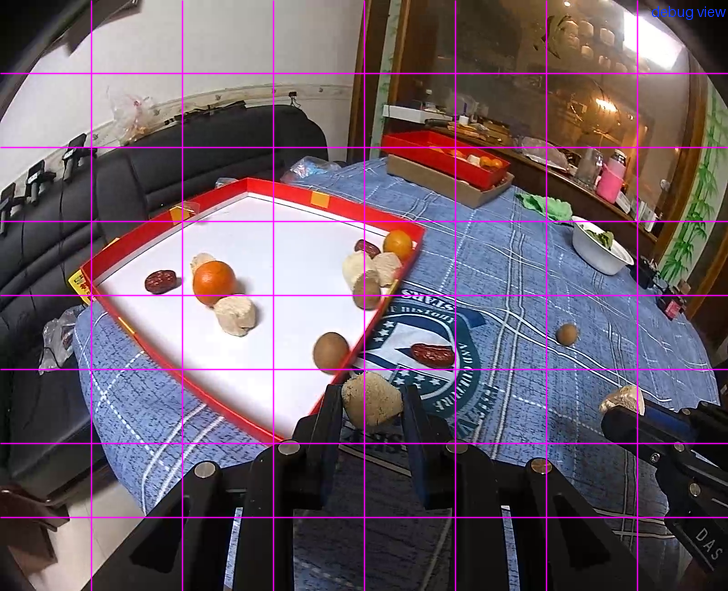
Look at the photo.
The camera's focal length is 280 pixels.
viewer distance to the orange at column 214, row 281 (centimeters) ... 17.6
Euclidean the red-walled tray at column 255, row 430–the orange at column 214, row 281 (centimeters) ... 11.1
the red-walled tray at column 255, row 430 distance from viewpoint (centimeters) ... 12.3
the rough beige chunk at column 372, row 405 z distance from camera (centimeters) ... 11.4
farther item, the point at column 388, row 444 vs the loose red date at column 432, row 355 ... loose red date at column 432, row 355
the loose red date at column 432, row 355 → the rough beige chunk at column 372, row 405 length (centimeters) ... 8.7
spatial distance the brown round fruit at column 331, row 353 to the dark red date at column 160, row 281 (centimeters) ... 15.8
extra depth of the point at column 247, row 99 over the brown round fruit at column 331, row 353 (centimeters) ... 75.3
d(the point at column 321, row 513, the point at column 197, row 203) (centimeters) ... 32.9
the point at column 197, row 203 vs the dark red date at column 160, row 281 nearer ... dark red date at column 160, row 281
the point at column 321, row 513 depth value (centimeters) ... 11.6
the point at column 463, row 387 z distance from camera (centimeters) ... 18.6
